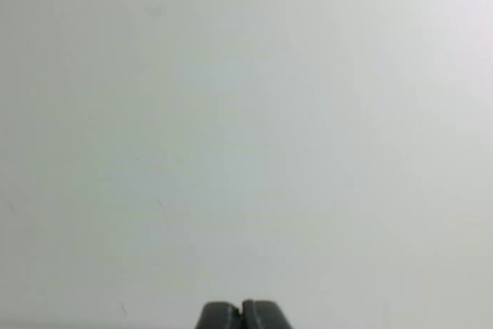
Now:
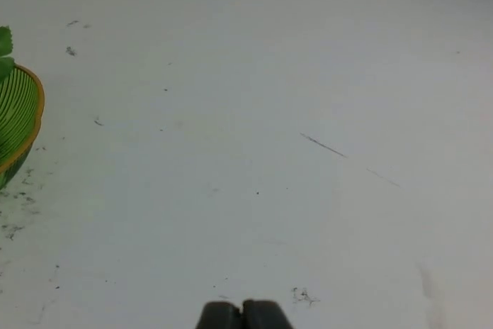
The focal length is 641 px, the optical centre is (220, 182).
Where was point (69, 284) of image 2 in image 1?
out of view
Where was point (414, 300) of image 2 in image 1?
out of view
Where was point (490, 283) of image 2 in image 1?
out of view
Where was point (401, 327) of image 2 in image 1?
out of view
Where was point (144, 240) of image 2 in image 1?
out of view
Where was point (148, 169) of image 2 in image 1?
out of view
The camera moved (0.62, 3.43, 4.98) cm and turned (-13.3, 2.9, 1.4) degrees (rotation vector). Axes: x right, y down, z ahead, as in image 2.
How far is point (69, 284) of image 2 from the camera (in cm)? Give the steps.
In image 1: out of view, so can't triangulate
Depth ≈ 33.4 cm
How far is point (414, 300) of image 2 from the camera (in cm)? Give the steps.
In image 1: out of view, so can't triangulate
Depth ≈ 33.3 cm
